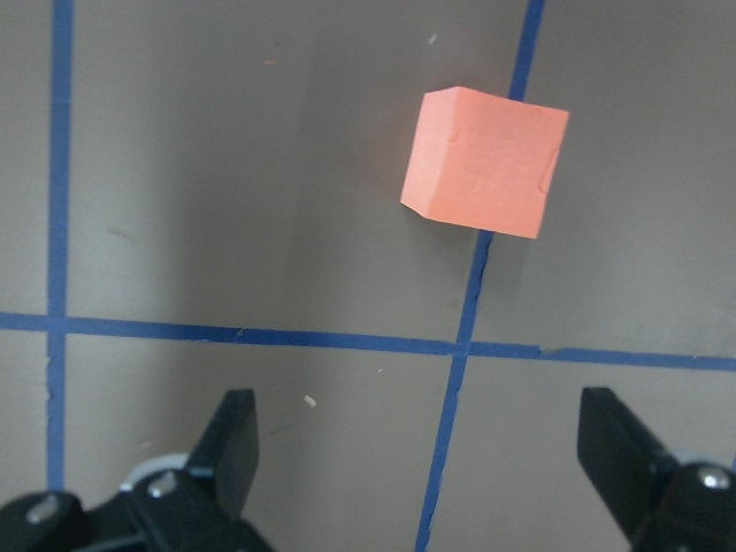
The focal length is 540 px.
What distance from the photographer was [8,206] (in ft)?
0.920

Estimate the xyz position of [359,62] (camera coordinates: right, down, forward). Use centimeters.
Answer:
(-1.0, -11.6, 29.4)

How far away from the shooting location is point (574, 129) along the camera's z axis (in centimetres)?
32.5

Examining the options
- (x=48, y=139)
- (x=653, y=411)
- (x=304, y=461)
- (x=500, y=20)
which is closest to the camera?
(x=48, y=139)

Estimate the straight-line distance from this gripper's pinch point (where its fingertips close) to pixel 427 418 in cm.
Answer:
20.9

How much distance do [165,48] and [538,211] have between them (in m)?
0.207

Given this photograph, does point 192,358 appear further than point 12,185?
Yes

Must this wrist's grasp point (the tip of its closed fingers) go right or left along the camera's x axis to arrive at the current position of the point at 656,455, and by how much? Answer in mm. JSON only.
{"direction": "right", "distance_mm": 45}

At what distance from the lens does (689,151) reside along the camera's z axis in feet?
1.124

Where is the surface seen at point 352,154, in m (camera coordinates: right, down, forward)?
(-0.014, -0.068, 0.306)

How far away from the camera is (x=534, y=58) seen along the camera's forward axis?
310 mm

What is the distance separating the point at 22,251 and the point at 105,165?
0.065 metres

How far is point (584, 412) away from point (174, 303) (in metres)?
0.241

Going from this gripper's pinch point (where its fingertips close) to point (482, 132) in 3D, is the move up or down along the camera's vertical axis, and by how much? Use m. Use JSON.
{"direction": "up", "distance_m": 0.106}

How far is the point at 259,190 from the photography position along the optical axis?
0.988ft

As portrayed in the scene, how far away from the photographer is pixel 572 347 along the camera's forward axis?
365 mm

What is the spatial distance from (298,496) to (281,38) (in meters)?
0.282

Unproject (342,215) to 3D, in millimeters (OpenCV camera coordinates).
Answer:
(-21, -34, 313)

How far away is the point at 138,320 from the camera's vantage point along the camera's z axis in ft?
1.010

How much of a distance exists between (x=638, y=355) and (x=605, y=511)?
0.420 feet

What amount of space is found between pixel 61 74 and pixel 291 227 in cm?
13.8

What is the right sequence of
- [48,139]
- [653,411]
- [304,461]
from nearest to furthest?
[48,139], [304,461], [653,411]

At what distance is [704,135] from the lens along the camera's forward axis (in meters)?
0.341

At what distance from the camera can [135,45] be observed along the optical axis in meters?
0.272

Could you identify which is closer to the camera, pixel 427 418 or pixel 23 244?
pixel 23 244

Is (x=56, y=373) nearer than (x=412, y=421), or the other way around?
(x=56, y=373)

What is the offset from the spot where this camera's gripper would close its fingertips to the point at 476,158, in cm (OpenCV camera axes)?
(3.6, -9.5, 10.0)
